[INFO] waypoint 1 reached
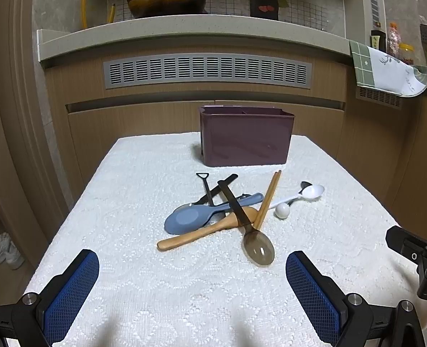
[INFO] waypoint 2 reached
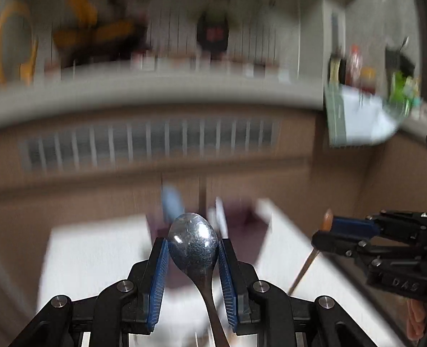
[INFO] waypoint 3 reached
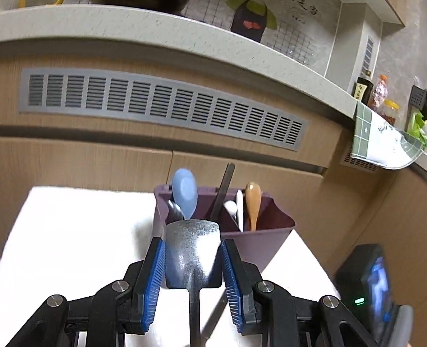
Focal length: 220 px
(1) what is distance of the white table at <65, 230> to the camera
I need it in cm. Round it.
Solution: Approx. 27 centimeters
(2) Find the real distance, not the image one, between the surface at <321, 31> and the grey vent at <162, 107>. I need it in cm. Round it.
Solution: Approx. 111 centimeters
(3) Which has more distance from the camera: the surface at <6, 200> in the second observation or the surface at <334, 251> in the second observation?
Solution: The surface at <6, 200> in the second observation
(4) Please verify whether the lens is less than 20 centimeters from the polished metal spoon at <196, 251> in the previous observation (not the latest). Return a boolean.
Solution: True
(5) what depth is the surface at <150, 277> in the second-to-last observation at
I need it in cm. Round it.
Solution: Approx. 8 centimeters
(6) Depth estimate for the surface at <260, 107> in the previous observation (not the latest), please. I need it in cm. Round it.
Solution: Approx. 49 centimeters
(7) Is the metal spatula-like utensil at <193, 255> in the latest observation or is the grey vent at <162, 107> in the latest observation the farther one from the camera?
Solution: The grey vent
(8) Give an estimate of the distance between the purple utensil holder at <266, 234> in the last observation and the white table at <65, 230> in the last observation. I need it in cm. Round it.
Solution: Approx. 29 centimeters
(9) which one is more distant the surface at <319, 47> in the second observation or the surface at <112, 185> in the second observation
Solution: The surface at <319, 47> in the second observation
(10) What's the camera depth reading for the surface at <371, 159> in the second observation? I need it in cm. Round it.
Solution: Approx. 76 centimeters
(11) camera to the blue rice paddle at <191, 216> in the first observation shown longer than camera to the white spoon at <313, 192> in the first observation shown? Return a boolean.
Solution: False
